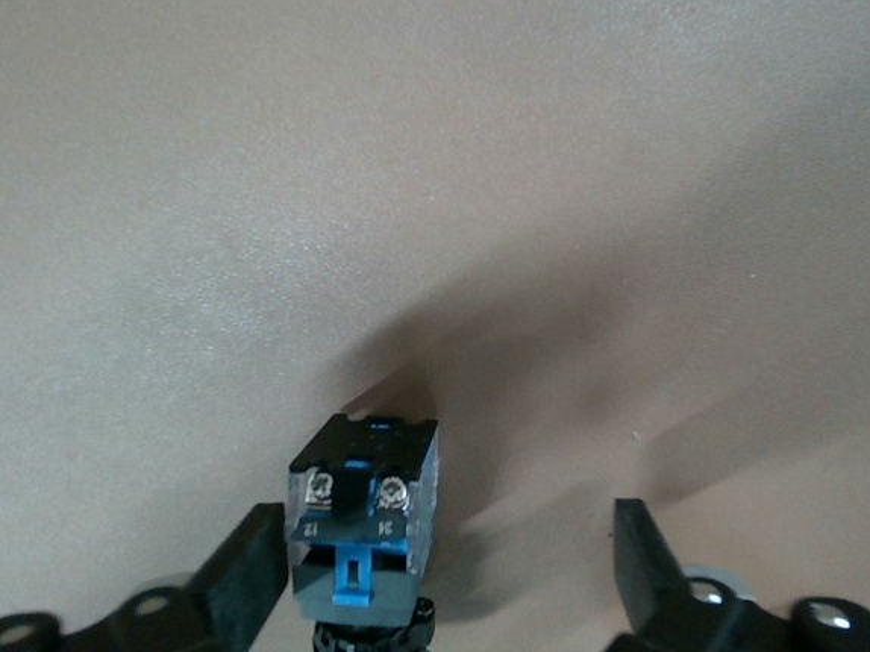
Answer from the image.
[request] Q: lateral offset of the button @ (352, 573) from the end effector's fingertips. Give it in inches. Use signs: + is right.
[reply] -0.8
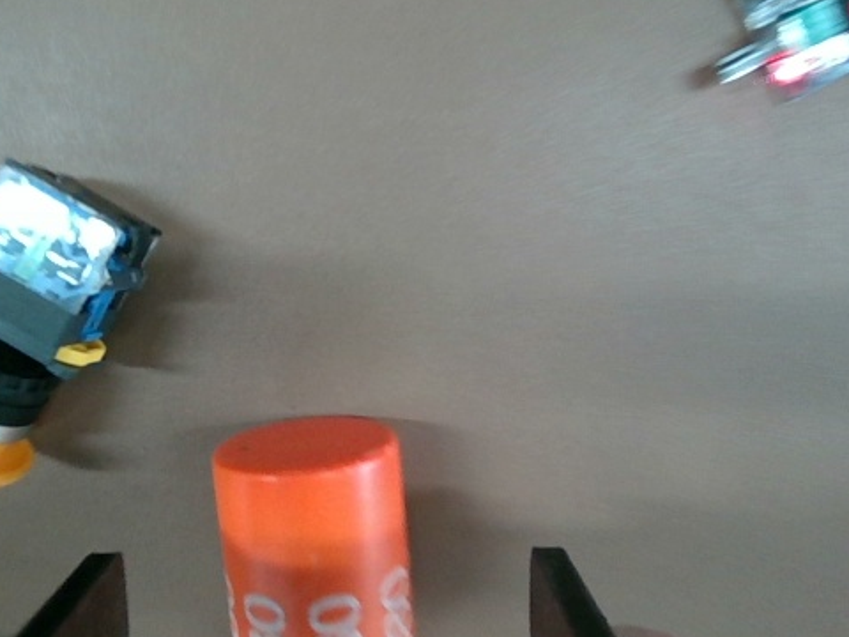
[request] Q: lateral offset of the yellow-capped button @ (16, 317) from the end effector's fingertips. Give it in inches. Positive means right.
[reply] -3.0
